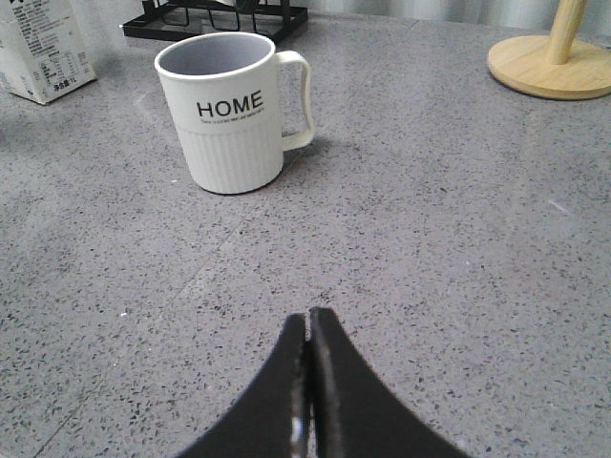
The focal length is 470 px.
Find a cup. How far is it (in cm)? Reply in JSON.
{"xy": [220, 81], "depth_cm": 28.2}
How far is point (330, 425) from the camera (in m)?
0.07
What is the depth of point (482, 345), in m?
0.24
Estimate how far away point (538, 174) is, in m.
0.35
